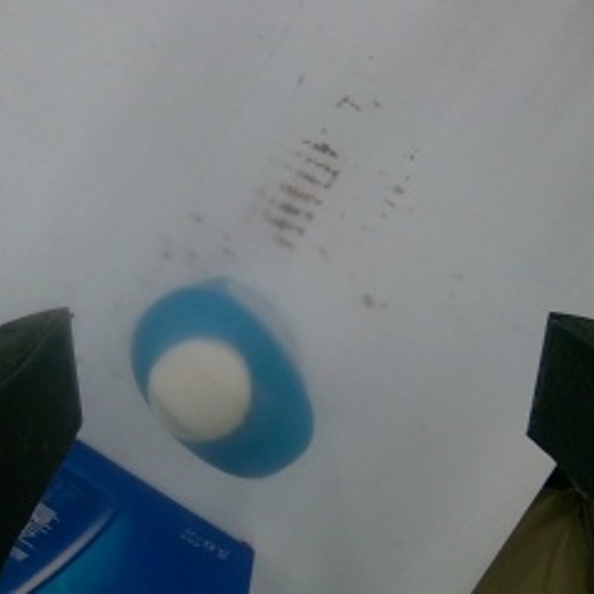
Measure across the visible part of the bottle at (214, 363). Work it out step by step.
Real size ≈ 7.9 cm
Edges: (178, 291), (269, 473)
Size in pixels = sqrt((269 - 178)^2 + (473 - 291)^2) = 203 px
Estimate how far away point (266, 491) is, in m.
0.366
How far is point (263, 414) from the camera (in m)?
0.191
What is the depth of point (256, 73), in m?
0.354
